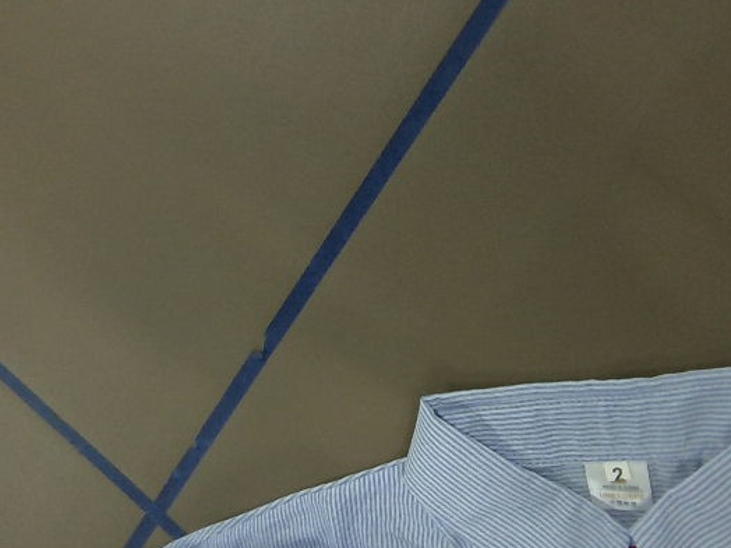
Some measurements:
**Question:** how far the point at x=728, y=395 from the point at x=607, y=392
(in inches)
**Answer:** 1.8 inches

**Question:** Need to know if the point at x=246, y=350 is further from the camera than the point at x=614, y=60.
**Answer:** yes

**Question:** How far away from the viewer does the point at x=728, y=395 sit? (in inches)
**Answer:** 10.7 inches

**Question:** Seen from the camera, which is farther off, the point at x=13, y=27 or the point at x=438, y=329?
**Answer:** the point at x=13, y=27

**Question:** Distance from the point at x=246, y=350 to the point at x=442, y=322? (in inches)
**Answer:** 4.2 inches

